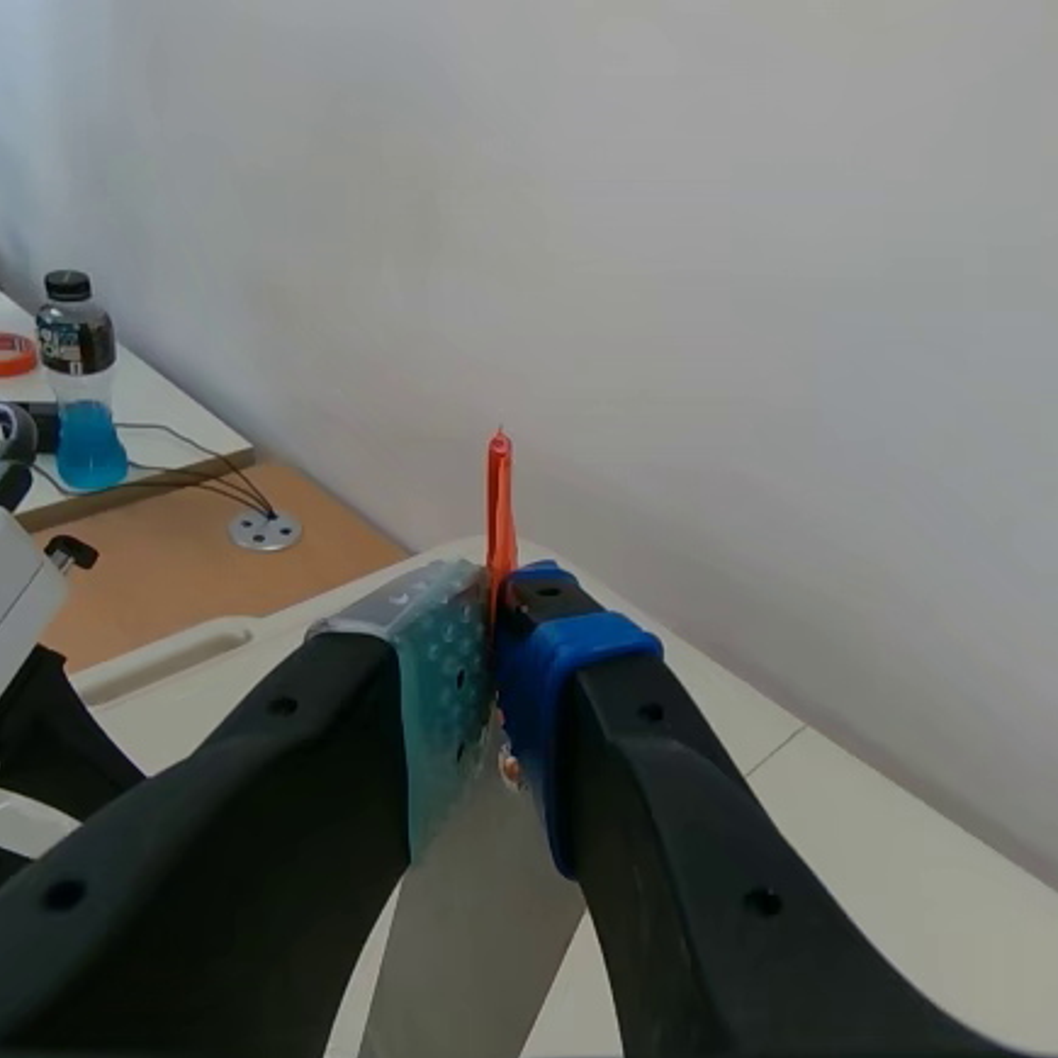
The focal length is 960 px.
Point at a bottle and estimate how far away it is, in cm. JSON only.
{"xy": [74, 322], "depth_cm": 91.2}
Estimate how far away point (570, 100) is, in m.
0.71
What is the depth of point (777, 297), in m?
0.66
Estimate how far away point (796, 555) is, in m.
0.73
